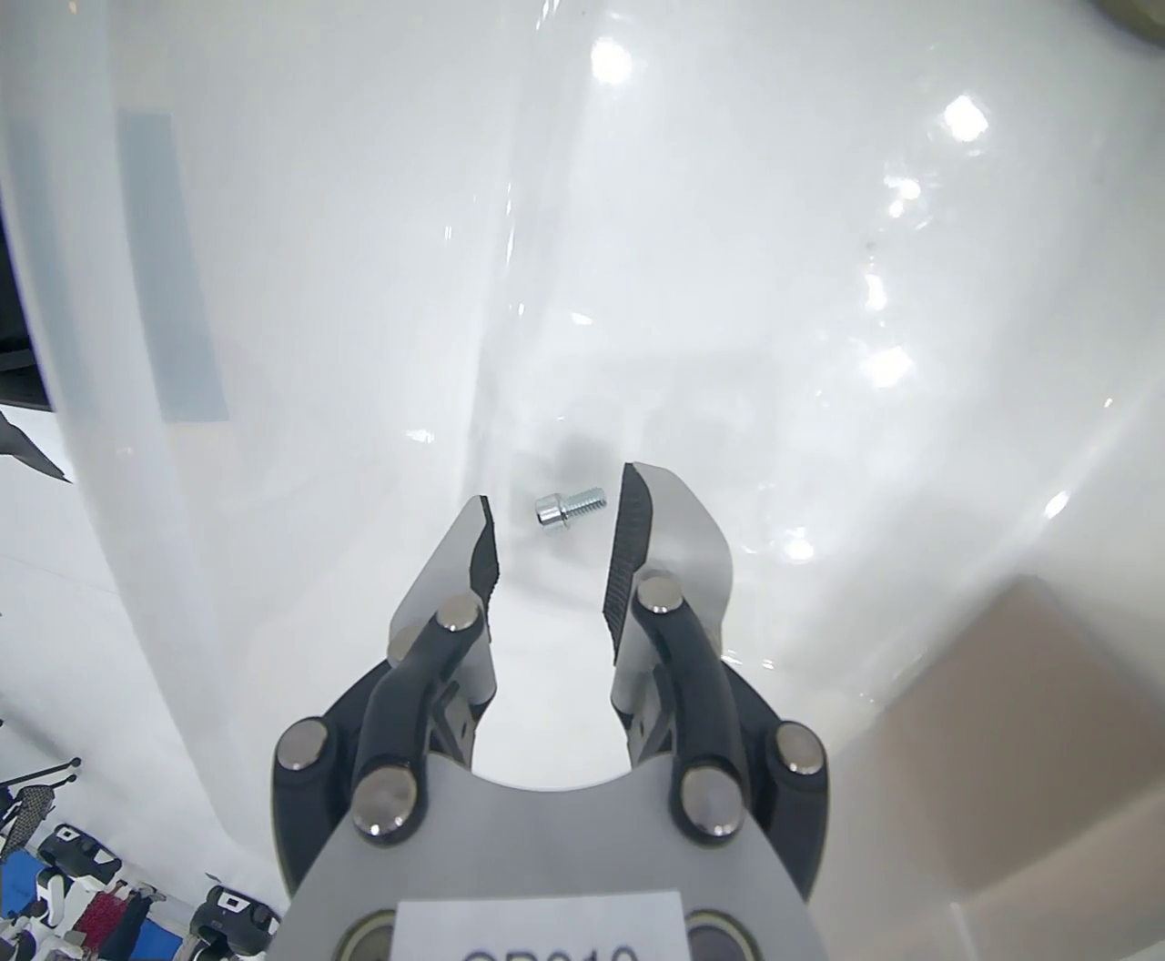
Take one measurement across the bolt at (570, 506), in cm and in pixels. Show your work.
Actual span ≈ 2.4 cm
Opposite edges: (536, 516), (605, 497)
Apparent span = √((605 − 536)² + (516 − 497)²) = 72 px
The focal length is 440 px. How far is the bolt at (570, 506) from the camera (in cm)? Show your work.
Depth = focal length × actual span ÷ apparent span = 440 × 2.4 ÷ 72 = 14.7 cm
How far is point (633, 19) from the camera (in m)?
0.09
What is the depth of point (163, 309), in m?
0.14
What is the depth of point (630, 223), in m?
0.11
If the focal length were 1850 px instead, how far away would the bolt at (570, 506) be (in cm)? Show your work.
Depth = focal length × actual span ÷ apparent span = 1850 × 2.4 ÷ 72 = 61.7 cm
